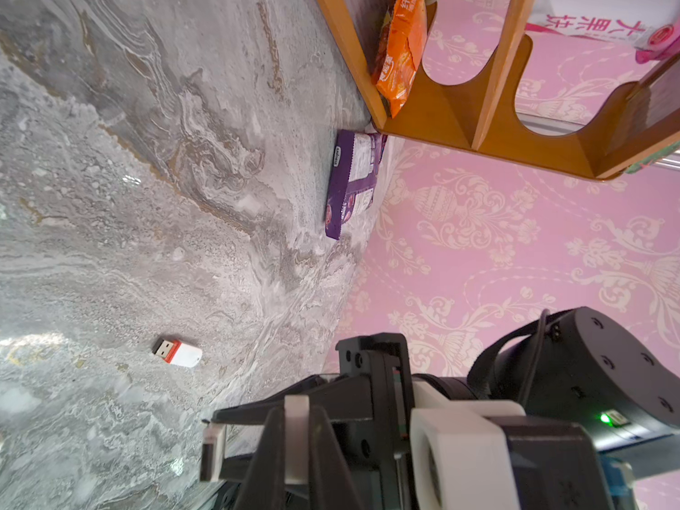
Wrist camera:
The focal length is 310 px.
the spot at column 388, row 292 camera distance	80.5 cm
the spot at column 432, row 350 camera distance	76.9 cm
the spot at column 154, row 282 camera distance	20.0 cm
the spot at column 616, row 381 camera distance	17.1 cm
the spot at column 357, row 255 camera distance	71.4 cm
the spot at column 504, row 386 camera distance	20.2 cm
